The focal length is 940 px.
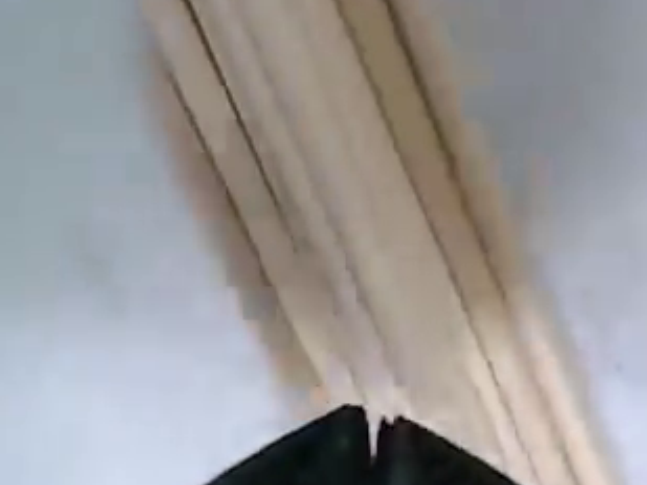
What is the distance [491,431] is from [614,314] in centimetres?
2.9

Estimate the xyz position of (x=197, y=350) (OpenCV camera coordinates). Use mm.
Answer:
(-20, 17, 154)

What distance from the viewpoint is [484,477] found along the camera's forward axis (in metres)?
0.117

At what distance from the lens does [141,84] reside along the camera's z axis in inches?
5.46

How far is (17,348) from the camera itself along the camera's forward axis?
15.3cm

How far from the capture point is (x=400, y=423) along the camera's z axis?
0.134 m

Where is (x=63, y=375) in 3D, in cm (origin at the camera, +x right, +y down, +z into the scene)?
(-4.1, 2.1, 15.5)

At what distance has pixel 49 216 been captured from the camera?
146 mm

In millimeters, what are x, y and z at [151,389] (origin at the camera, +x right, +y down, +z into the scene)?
(-28, 24, 156)

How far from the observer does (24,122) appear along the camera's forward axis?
140 mm

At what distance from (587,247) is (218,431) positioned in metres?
0.068

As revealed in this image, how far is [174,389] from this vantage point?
15.6 cm

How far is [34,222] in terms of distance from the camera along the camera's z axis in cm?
14.6

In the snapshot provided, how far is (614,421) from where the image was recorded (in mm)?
158
